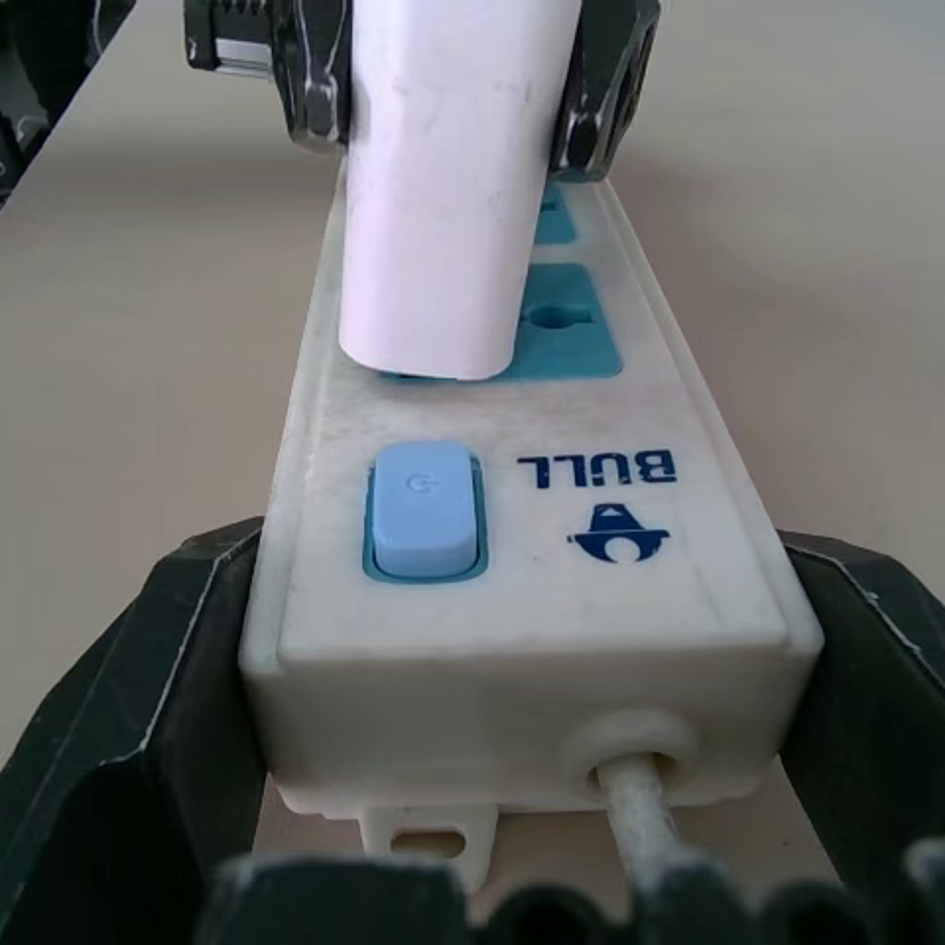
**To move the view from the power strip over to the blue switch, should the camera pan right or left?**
Left

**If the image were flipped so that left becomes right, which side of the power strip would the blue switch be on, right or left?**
Right

